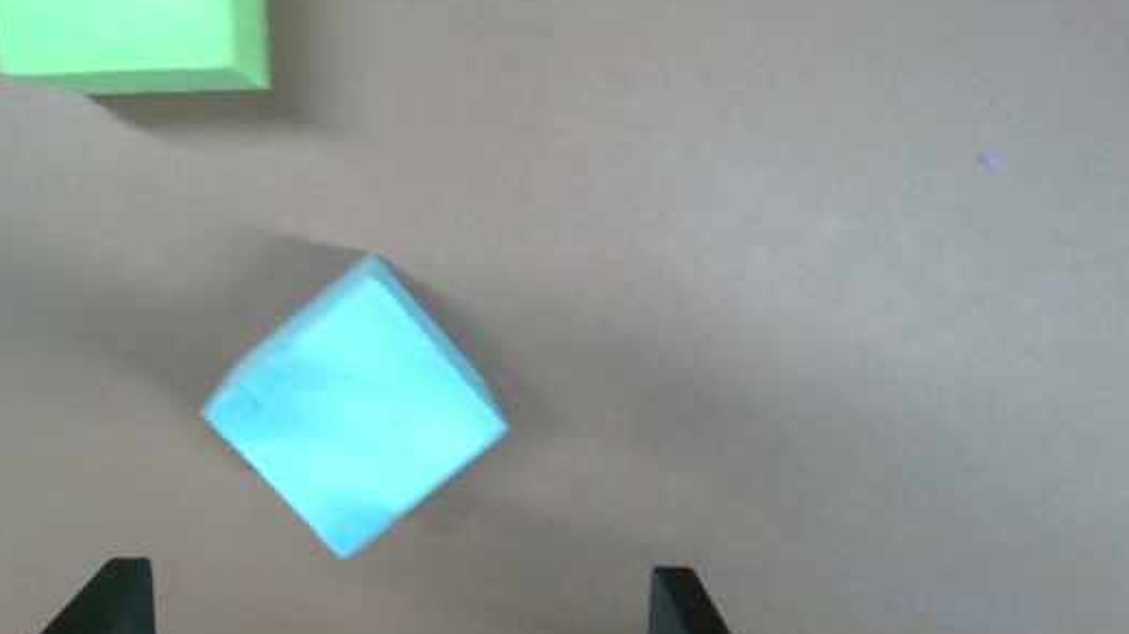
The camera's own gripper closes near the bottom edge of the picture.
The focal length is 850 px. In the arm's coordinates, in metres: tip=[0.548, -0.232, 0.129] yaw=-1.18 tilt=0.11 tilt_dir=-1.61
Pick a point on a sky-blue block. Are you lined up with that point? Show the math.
Sky-blue block: at (354, 410)
Spot straight below the gripper: (393, 474)
Error right in the image ≈ -0.010 m
Error up in the image ≈ 0.019 m
Image right, in the arm's axes = (cos(yaw), sin(yaw)) = (cos(-1.18), sin(-1.18)) = (0.381, -0.925)
Image up, in the arm's axes = (-sin(yaw), cos(yaw)) = (0.925, 0.381)
Move = error right * image right + error up * image up = -0.010 * (0.381, -0.925) + 0.019 * (0.925, 0.381) = (0.014, 0.016) m
Target = tip + move = (0.548, -0.232) + (0.014, 0.016) = (0.562, -0.216) m
Length of the move = sqrt(0.014^2 + 0.016^2) = 0.021 m
Lined up (within 0.02 m)? 0.021 >= 0.02, so no
